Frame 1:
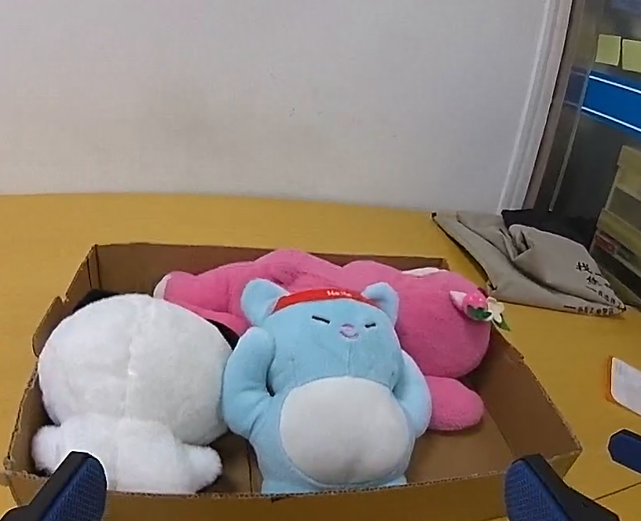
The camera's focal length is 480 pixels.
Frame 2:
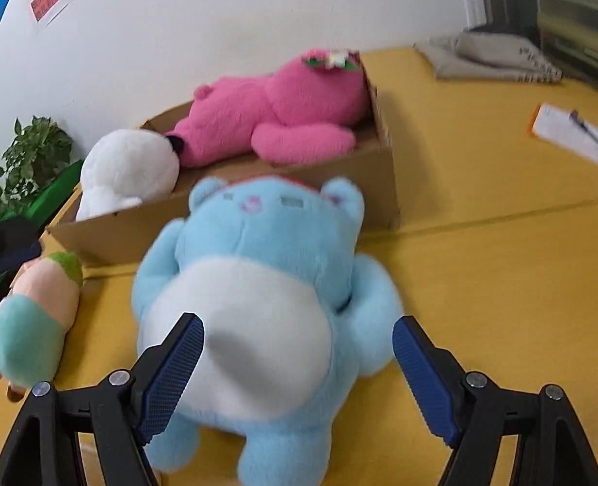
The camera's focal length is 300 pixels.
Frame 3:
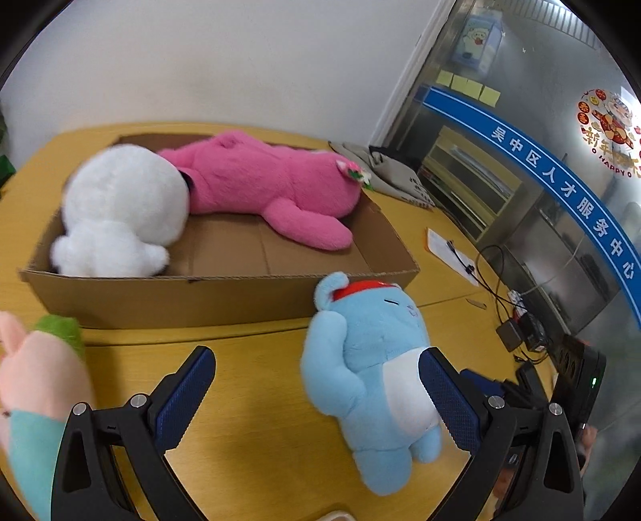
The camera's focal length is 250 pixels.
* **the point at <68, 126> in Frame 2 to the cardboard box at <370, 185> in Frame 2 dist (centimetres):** 137.0
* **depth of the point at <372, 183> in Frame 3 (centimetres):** 65.0
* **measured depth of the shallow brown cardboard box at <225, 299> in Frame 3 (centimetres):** 20.5
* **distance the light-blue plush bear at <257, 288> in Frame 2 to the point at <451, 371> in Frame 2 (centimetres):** 9.4
